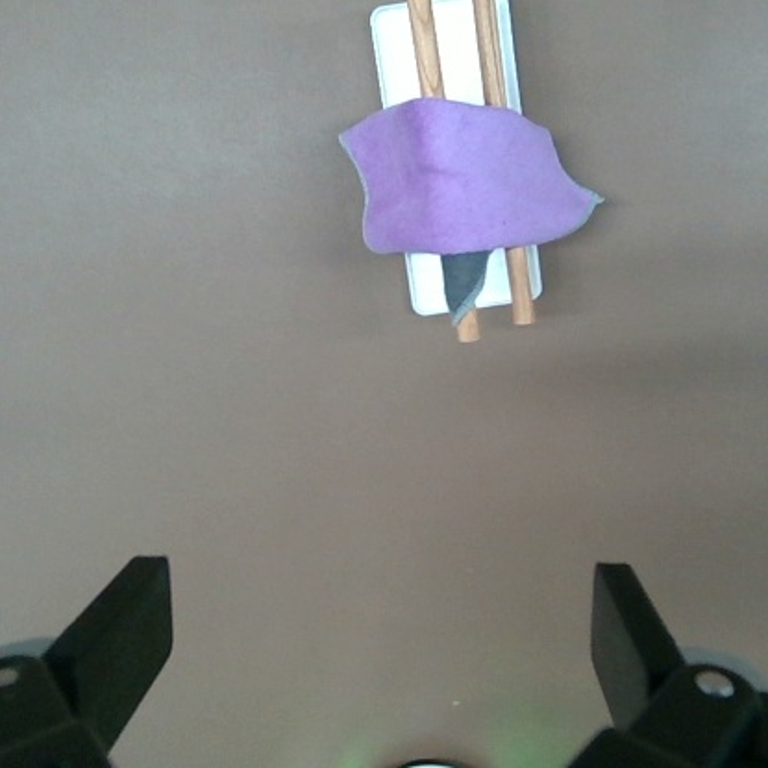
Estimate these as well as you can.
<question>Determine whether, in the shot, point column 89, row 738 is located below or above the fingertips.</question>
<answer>Point column 89, row 738 appears below the fingertips in the shot.</answer>
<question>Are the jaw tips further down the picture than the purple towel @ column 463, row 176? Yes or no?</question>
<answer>Yes.</answer>
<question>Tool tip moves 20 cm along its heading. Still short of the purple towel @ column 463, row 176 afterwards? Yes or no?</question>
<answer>yes</answer>
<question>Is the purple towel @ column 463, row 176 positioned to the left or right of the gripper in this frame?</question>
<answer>The purple towel @ column 463, row 176? right.</answer>
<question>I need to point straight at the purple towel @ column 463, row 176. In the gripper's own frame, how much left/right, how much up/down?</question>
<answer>Go 3.1 cm right and 13.2 cm up.</answer>
